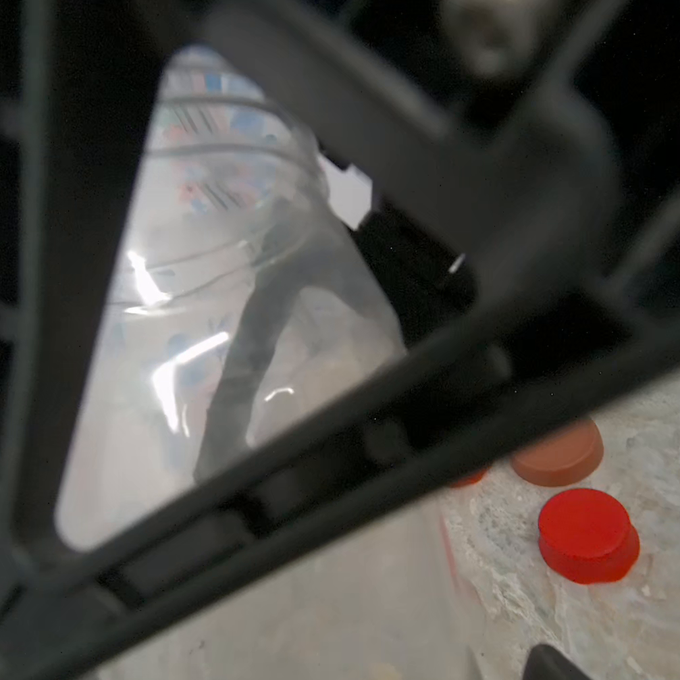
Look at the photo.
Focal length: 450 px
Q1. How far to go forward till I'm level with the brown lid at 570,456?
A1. Roughly 11.7 in

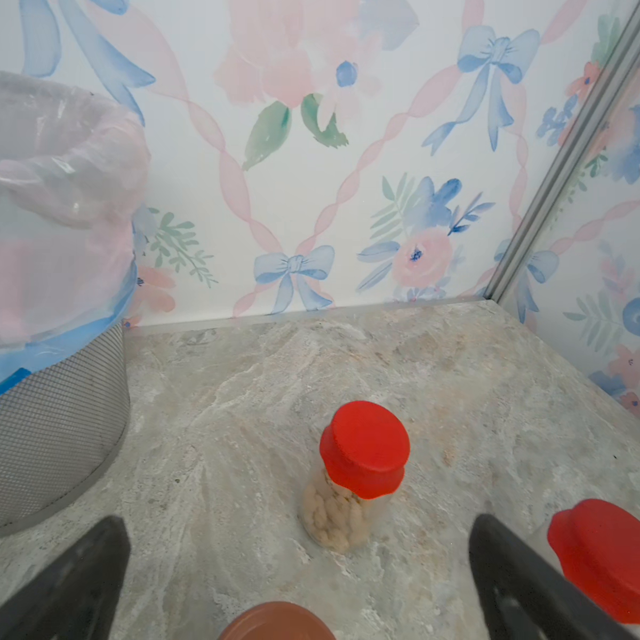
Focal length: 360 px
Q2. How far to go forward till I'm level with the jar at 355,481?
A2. Roughly 5.0 in

